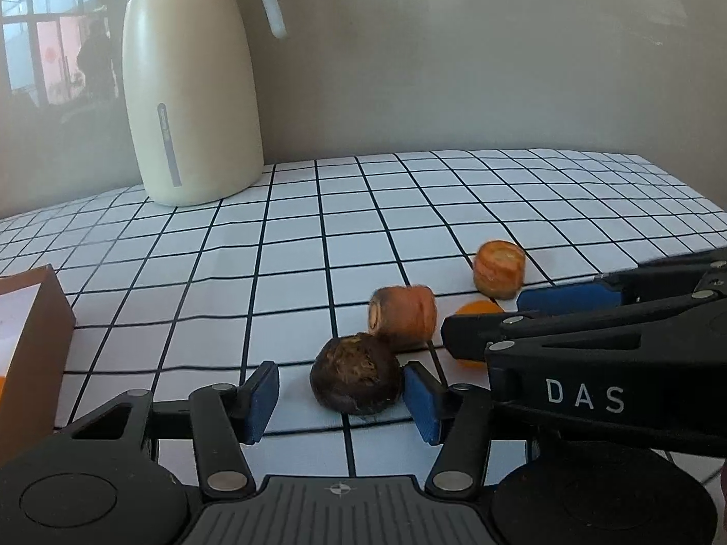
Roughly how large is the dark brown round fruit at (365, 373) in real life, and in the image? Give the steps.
Real span ≈ 3.7 cm
Endpoints: (311, 385), (400, 366)
Span in the image = √((400 − 311)² + (385 − 366)²) = 91 px
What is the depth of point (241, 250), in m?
0.275
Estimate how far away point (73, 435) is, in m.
0.066
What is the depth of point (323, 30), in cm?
36.4
